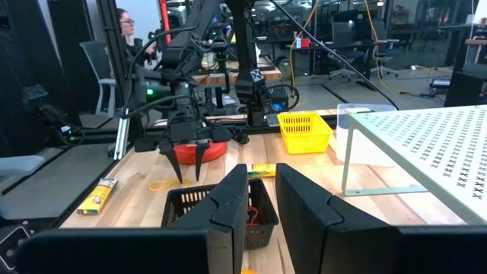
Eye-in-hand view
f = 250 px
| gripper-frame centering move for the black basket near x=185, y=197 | Left: 104 millimetres / down: 181 millimetres. |
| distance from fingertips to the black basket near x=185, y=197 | 324 millimetres. |
